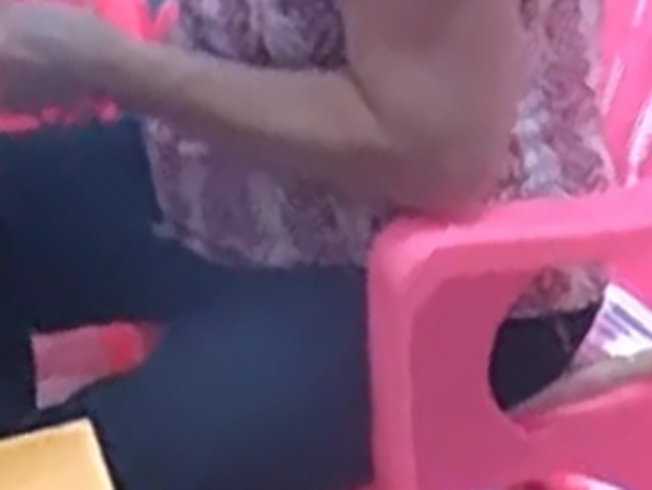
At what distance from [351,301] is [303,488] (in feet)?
0.469

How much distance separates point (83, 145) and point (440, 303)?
0.351 m

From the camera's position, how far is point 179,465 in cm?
110.4

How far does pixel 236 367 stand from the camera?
106.2cm

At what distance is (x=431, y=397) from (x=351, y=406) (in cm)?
4.8

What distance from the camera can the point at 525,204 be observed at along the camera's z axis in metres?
1.014

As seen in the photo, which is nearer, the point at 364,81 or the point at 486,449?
the point at 364,81

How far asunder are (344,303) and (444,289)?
5.8 cm

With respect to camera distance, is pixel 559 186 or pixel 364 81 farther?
pixel 559 186

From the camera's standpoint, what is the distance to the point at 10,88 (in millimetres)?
1030

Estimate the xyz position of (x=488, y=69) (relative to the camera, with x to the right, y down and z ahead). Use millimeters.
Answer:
(88, -94, 977)

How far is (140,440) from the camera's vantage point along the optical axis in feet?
3.599

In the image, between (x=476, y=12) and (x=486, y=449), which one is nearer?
(x=476, y=12)

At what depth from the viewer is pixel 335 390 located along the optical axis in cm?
105.7

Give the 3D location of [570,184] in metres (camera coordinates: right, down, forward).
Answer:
(0.147, -0.036, 1.087)

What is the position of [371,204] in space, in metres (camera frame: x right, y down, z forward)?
(0.026, -0.023, 1.030)

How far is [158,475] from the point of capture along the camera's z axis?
1108mm

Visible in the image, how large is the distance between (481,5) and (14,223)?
0.472m

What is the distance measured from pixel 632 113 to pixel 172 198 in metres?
0.392

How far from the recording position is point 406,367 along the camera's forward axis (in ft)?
3.422

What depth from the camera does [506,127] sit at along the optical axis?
1.016 metres
